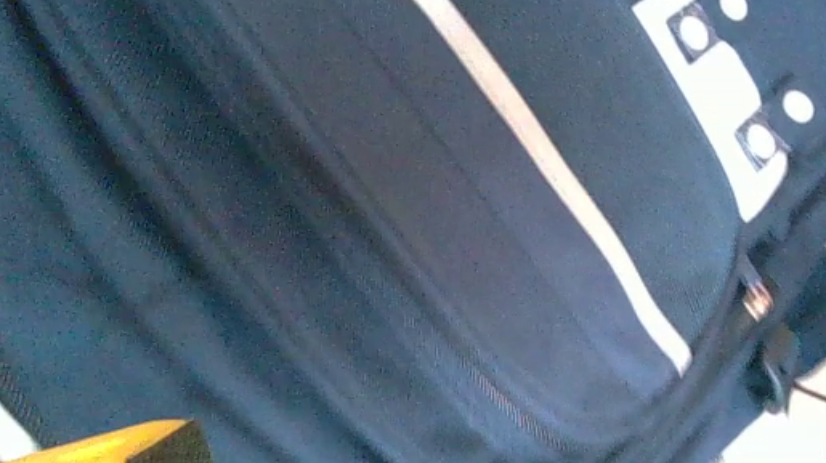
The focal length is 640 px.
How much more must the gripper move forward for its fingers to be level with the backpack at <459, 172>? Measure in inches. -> 3.9 inches.
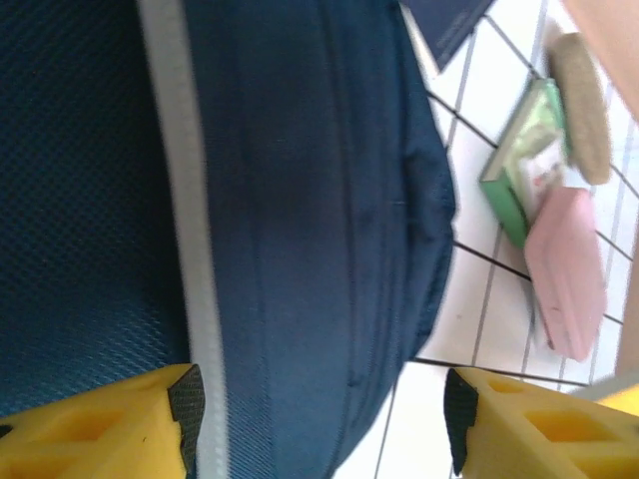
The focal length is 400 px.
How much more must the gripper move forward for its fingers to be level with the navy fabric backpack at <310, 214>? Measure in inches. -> 2.2 inches.
